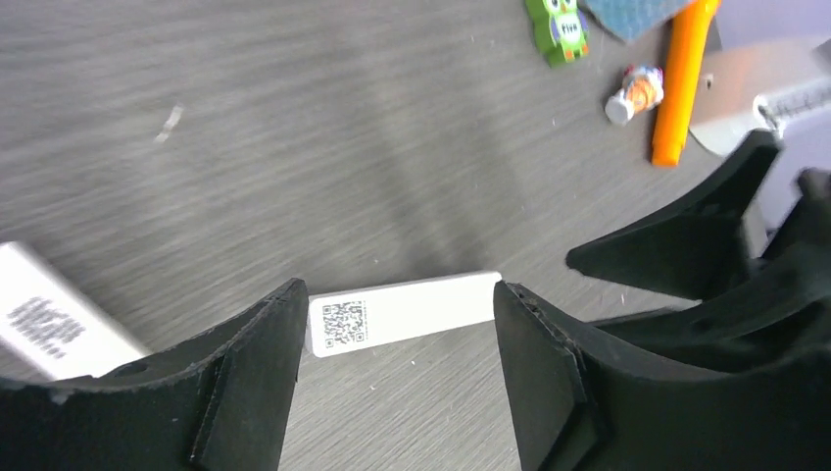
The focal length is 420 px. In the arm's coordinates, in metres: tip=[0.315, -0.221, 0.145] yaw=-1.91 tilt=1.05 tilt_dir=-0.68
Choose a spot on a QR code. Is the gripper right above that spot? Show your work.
QR code: at (344, 316)
Spot straight below the gripper: (300, 282)
Gap right in the image: about 0.021 m
Gap up in the image: about -0.020 m
Image right, in the arm's axes = (cos(yaw), sin(yaw)) = (cos(-1.91), sin(-1.91)) = (-0.333, -0.943)
Image up, in the arm's axes = (-sin(yaw), cos(yaw)) = (0.943, -0.333)
Move = gap right * image right + gap up * image up = 0.021 * (-0.333, -0.943) + (-0.020) * (0.943, -0.333) = (-0.026, -0.013) m
Target = tip + move = (0.315, -0.221) + (-0.026, -0.013) = (0.289, -0.234) m
Length of the move = sqrt((-0.026)^2 + (-0.013)^2) = 0.029 m
Lined up (within 0.02 m)? 0.029 >= 0.02, so no
